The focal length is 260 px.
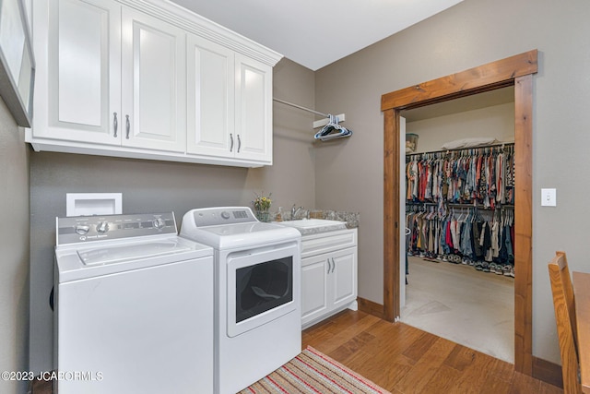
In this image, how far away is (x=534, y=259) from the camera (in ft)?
5.74

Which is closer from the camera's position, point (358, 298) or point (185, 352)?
point (185, 352)

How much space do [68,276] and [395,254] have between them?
7.84 feet

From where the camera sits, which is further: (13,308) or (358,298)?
(358,298)

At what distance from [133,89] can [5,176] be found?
885mm

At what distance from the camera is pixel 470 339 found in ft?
7.18

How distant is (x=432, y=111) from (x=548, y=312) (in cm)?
368

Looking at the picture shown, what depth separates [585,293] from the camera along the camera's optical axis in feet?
3.68

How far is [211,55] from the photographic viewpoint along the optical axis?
1.93 metres

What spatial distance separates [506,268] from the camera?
3896mm

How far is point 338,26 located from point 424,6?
70 cm

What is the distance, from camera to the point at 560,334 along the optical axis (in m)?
0.89

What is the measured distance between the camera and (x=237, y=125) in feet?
6.88

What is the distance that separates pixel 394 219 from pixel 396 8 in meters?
1.78

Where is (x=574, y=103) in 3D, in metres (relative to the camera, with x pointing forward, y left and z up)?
(1.61, -1.72, 0.57)

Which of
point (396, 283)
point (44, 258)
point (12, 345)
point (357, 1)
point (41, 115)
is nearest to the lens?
point (12, 345)

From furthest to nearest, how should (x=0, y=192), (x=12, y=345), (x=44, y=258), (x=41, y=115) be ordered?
(x=44, y=258), (x=41, y=115), (x=12, y=345), (x=0, y=192)

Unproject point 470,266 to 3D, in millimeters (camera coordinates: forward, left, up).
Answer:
(4305, -2887, -1137)

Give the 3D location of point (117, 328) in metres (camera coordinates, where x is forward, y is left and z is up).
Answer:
(1.17, 0.79, -0.59)

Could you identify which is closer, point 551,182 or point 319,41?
point 551,182

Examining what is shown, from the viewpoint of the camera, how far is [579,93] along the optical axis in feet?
5.23

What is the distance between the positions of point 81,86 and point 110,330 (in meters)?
1.28

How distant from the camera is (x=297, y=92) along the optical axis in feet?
10.0
